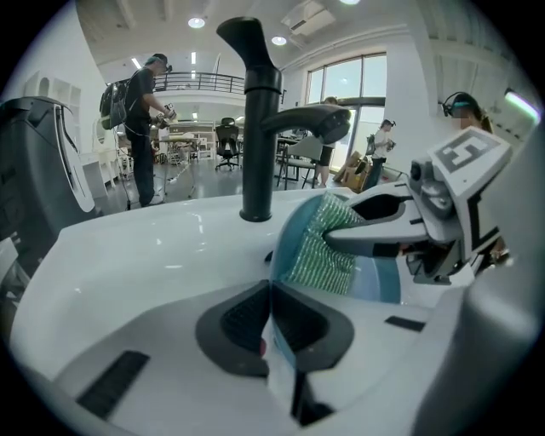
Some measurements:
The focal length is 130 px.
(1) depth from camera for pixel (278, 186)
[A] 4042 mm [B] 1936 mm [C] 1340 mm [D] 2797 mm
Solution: [B]
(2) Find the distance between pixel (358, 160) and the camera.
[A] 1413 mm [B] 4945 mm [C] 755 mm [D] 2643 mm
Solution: [D]
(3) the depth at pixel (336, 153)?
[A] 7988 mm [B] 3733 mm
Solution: [B]
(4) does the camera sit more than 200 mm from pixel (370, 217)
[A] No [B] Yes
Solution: [A]
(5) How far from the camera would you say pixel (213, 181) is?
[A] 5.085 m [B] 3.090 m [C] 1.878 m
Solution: [C]
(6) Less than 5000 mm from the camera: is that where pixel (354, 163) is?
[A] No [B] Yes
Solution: [B]
